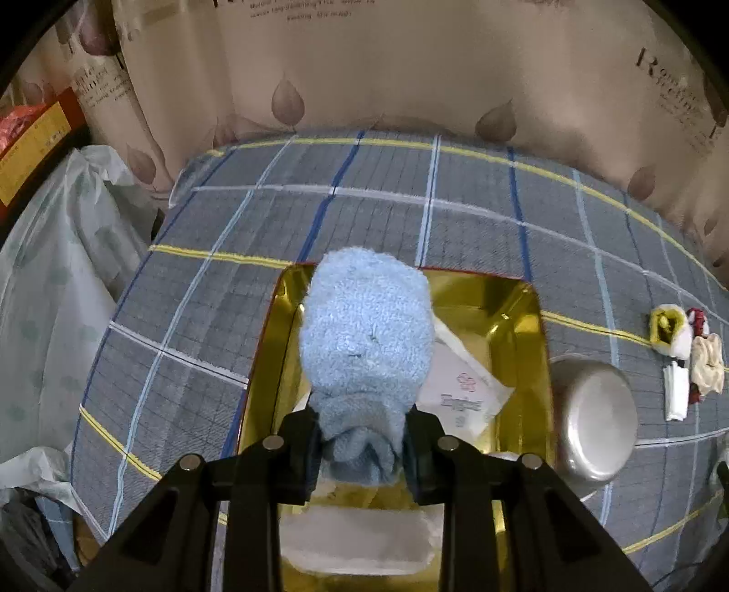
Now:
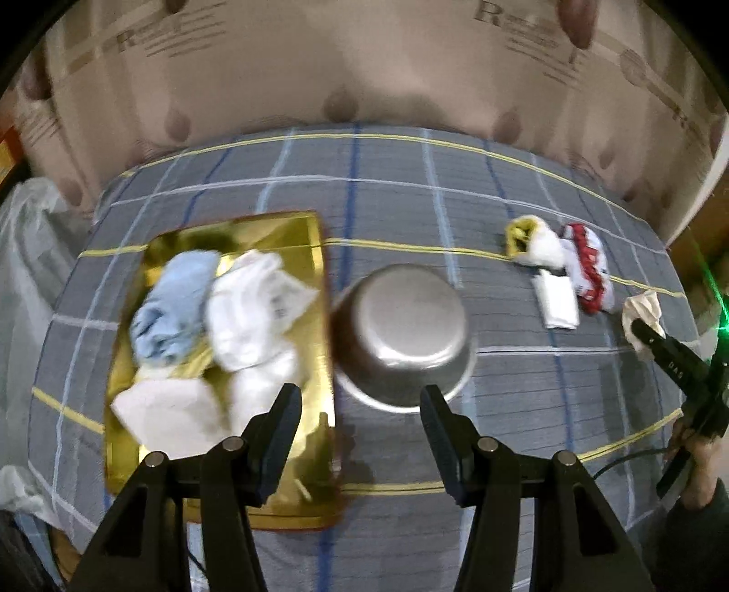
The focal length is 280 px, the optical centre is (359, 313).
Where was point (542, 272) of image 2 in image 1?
[673, 363]
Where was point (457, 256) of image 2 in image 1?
[617, 340]
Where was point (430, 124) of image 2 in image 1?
[577, 164]
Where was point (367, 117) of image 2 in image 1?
[521, 143]
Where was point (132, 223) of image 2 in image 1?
[229, 220]
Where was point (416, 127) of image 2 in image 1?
[565, 166]
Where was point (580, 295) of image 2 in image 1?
[689, 385]
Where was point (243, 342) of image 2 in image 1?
hidden
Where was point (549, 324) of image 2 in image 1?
[669, 417]
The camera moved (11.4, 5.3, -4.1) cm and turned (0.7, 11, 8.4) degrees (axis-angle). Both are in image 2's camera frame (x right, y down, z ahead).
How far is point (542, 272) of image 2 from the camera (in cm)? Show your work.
Same point in image 1: (673, 363)
Lens distortion: too large to triangulate
Depth ≈ 24.8 cm
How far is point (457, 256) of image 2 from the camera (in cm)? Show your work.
Same point in image 1: (617, 340)
Lens distortion: too large to triangulate
Depth ≈ 27.1 cm
